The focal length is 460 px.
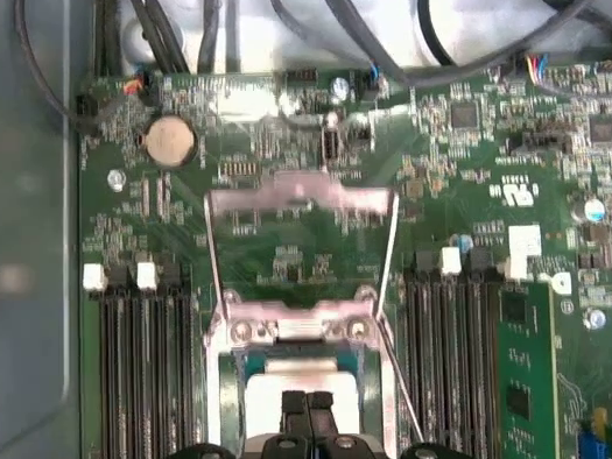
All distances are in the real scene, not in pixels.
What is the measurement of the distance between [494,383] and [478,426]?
0.061 feet

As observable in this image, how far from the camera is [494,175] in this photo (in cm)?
19.6

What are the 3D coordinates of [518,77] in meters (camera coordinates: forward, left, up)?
(0.199, -0.089, 0.064)

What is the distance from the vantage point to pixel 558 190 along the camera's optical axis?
0.20m

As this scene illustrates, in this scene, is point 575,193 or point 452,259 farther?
point 575,193

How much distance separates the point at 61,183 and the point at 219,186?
0.06 m

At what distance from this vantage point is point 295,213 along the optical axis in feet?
0.63

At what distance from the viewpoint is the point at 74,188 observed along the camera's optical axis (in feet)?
0.61

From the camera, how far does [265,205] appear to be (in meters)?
0.19

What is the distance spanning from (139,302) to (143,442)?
0.06 meters

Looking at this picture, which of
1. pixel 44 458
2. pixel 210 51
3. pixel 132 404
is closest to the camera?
pixel 44 458

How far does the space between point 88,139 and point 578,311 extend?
0.22 m

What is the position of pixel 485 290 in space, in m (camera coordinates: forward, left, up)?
(0.188, -0.071, -0.024)

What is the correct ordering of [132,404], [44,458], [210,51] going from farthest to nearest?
[210,51] > [132,404] > [44,458]

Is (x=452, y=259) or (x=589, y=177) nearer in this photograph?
(x=452, y=259)

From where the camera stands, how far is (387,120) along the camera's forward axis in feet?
0.64

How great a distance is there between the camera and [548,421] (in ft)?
0.52

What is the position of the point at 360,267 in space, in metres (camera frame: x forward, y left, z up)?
(0.191, -0.022, -0.015)

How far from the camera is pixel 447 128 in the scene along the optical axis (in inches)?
7.75

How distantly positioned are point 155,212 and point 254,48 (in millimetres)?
87

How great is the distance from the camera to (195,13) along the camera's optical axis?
213mm

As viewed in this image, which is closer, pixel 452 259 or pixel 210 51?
pixel 452 259

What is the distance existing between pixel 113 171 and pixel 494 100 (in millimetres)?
162
